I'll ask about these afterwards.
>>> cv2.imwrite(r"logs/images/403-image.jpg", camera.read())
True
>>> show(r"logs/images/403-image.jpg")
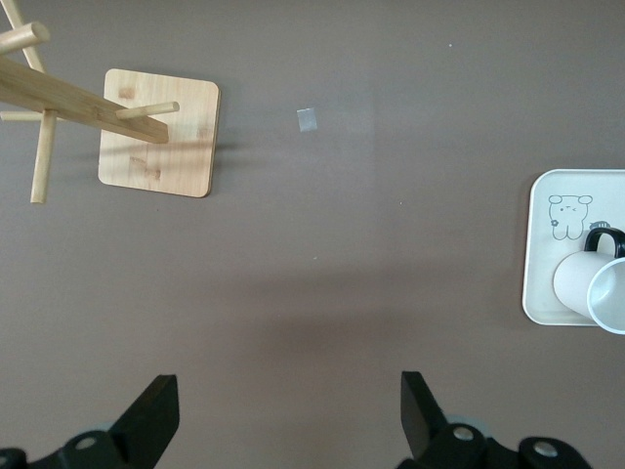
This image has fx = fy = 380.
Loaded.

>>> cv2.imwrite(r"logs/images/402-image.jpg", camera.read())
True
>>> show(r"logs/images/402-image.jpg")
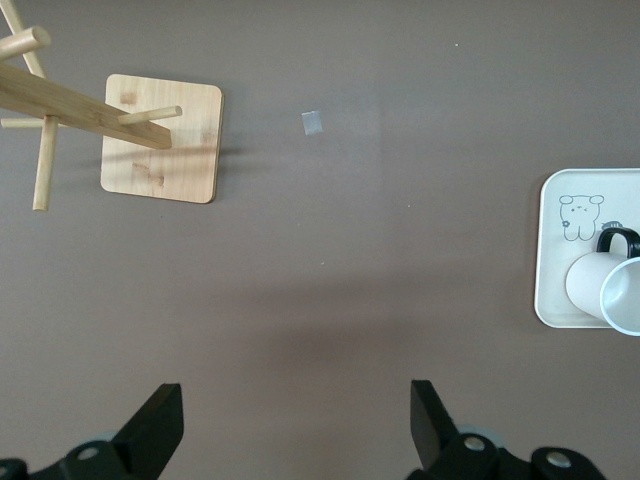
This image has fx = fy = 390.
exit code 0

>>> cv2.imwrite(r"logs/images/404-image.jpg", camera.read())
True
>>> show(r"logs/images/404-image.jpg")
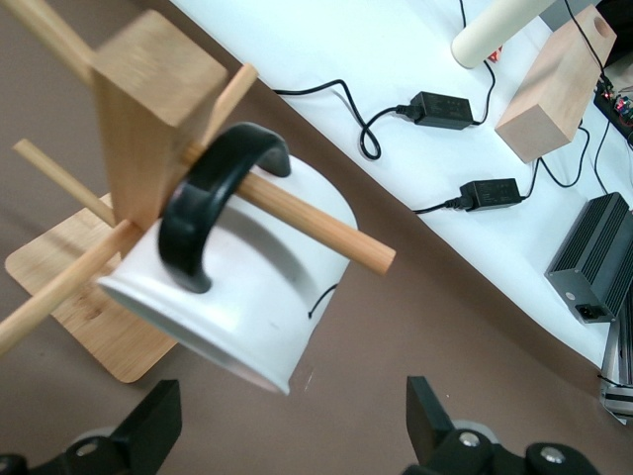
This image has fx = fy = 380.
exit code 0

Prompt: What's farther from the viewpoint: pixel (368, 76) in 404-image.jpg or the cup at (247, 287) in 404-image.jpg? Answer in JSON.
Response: {"answer": "pixel (368, 76) in 404-image.jpg"}

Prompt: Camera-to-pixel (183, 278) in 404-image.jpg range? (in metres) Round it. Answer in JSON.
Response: {"answer_m": 0.12}

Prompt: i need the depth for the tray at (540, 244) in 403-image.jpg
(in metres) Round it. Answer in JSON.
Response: {"answer_m": 0.53}

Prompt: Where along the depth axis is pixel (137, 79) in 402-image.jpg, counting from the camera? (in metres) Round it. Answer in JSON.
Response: {"answer_m": 0.53}

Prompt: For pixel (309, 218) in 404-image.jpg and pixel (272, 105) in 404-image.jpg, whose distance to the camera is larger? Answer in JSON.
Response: {"answer": "pixel (272, 105) in 404-image.jpg"}

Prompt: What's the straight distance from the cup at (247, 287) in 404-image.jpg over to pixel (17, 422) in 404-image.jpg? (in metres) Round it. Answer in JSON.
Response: {"answer_m": 0.33}

